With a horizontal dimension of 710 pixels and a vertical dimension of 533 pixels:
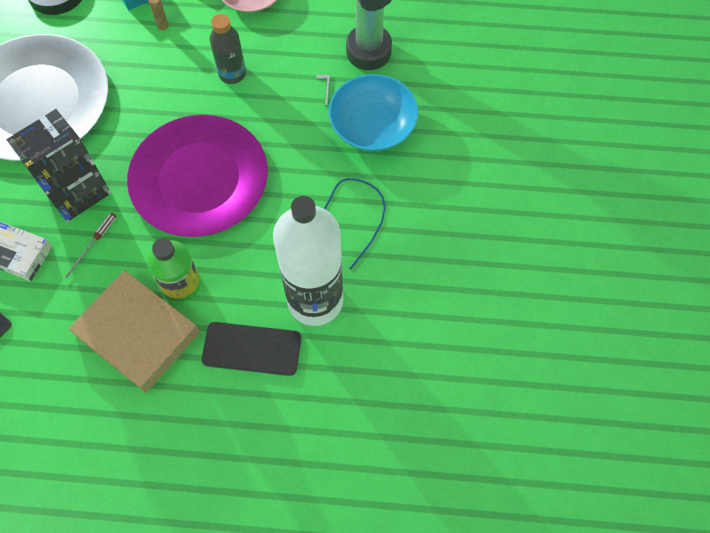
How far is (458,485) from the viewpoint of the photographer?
1.144m

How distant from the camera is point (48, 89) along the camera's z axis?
4.633 feet

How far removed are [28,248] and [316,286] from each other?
1.626 ft

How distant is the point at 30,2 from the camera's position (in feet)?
4.835

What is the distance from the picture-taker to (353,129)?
1.378 m

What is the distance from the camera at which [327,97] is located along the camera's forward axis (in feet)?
4.604

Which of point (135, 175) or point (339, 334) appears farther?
point (135, 175)

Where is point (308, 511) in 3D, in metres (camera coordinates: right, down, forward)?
(-0.065, 0.345, 1.130)

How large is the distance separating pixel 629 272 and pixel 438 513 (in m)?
0.487

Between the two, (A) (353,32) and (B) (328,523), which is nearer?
(B) (328,523)

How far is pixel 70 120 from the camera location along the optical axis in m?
1.385

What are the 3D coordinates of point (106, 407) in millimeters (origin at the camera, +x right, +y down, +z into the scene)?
(-369, 209, 1190)

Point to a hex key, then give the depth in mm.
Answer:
[327,87], 1411 mm

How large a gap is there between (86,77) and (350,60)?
1.531 ft

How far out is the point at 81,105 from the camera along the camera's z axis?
1395mm

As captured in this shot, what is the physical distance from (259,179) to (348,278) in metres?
0.227

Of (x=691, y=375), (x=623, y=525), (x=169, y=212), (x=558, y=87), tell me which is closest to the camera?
(x=623, y=525)

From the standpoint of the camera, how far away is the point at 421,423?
1179mm
